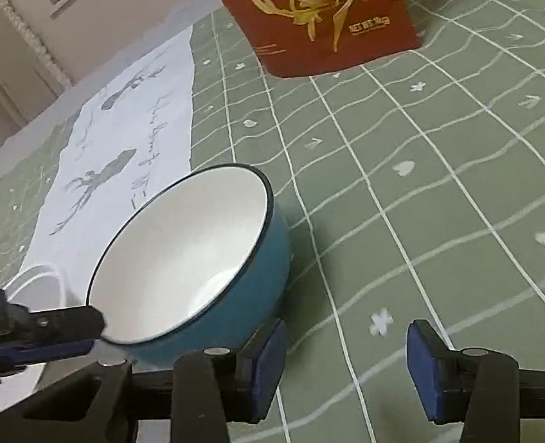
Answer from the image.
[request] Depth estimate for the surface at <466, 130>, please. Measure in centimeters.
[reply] 30.0 cm
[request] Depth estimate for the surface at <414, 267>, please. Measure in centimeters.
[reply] 25.1 cm
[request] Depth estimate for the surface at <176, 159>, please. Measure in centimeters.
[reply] 50.0 cm
